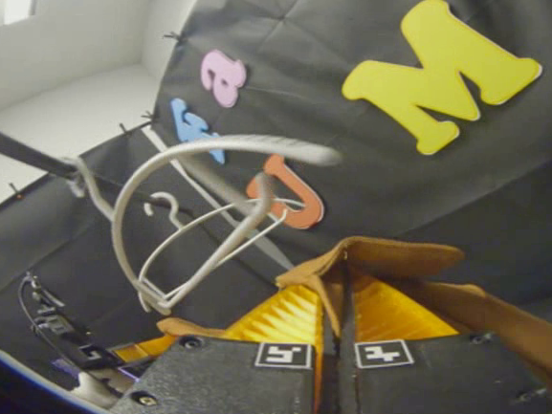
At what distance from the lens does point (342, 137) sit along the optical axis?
0.685m

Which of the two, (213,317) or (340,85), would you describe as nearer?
(340,85)

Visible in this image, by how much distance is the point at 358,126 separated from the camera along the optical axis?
2.113 ft

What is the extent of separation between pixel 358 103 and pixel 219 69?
0.435 metres

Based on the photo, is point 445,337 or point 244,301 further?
point 244,301

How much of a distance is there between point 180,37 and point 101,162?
0.792m

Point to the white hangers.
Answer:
[204,225]

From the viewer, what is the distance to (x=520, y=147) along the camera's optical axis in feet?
1.339

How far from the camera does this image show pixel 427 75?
1.436ft

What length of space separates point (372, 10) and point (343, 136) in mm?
360

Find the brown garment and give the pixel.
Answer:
[485, 323]

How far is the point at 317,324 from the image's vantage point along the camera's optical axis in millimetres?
100

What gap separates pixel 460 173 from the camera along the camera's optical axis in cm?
56.5

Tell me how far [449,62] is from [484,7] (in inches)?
6.09

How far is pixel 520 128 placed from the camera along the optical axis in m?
0.379

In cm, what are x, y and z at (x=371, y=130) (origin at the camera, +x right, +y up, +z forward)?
(21.9, 20.2, 63.0)

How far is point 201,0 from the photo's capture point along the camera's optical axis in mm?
617

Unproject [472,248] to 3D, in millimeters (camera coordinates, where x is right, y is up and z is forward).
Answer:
(542, -147, 674)

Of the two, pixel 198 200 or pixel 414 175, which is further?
pixel 198 200
